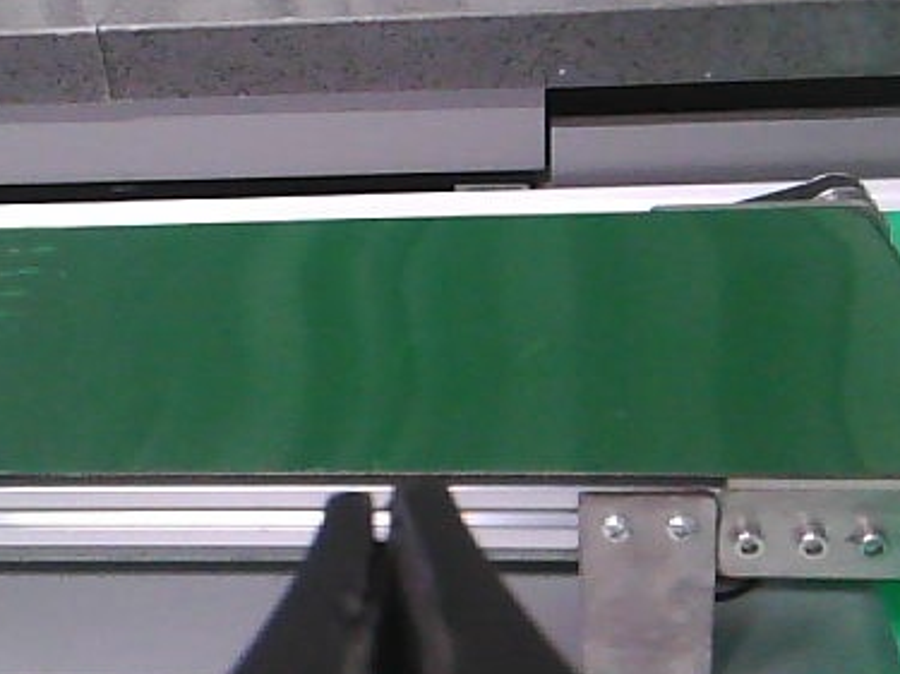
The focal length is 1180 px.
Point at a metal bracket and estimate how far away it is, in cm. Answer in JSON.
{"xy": [649, 543], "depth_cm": 29.7}
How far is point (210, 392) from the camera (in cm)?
34.1
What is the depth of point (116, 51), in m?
0.587
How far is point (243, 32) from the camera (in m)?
0.578
